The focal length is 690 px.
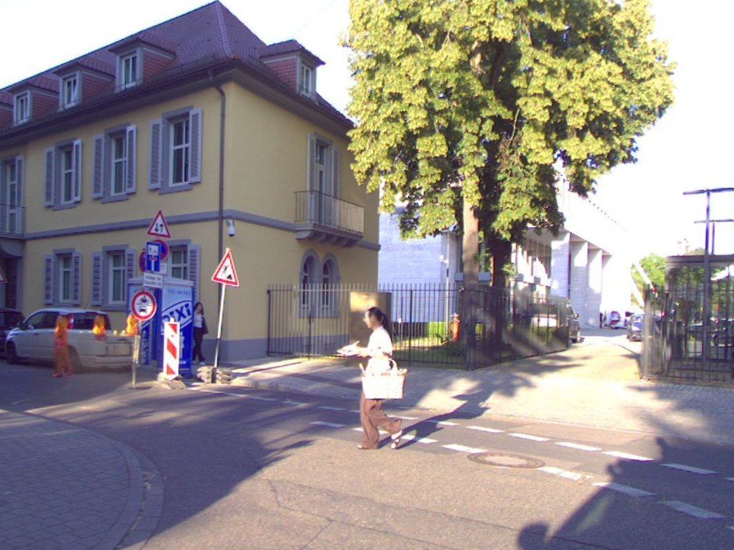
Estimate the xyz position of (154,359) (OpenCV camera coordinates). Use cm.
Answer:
(-480, 182, 1498)

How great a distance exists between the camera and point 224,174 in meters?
19.1

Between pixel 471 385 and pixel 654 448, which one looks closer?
pixel 654 448

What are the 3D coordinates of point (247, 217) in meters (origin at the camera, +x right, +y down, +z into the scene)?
(-3.44, -1.59, 19.58)

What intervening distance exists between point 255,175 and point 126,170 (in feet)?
15.5

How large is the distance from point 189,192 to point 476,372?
9.53 m

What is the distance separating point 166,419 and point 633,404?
8127mm

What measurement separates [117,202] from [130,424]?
1456 centimetres

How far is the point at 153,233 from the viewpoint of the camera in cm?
1791

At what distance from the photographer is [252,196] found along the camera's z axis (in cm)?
1988

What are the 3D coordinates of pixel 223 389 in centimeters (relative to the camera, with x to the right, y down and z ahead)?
(-280, 214, 1308)

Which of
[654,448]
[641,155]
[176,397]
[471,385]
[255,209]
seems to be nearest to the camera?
[654,448]

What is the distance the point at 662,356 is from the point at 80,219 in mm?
18171

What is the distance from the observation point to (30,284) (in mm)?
24755

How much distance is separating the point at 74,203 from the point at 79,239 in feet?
4.19

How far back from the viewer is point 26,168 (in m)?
25.5

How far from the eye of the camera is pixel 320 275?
78.2 ft

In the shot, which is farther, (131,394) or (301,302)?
(301,302)

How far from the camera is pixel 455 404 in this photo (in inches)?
490

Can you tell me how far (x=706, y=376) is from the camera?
54.3 feet

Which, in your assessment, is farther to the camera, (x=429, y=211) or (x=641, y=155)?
(x=641, y=155)

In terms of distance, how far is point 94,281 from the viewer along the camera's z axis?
22.4 meters

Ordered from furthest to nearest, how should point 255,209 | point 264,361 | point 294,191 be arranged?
point 294,191, point 255,209, point 264,361
